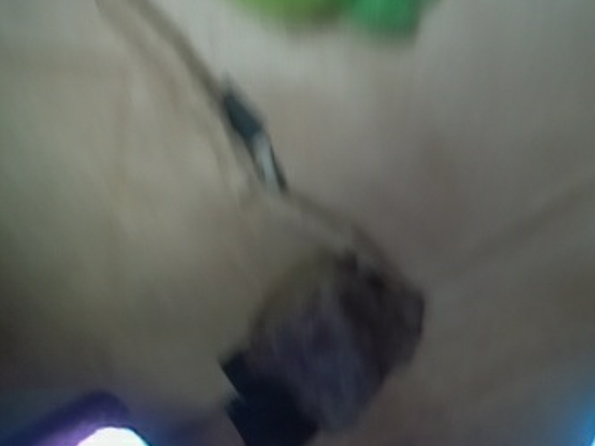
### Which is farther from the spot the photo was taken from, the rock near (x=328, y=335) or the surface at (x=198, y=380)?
The surface at (x=198, y=380)

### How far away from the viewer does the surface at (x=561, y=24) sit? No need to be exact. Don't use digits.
Twelve centimetres

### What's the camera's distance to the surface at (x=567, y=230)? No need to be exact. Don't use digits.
Twelve centimetres

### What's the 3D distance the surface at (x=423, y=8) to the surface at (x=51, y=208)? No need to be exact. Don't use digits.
Nine centimetres

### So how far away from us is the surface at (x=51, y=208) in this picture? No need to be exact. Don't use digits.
Fourteen centimetres

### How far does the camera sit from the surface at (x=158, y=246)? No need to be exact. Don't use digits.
Fourteen centimetres

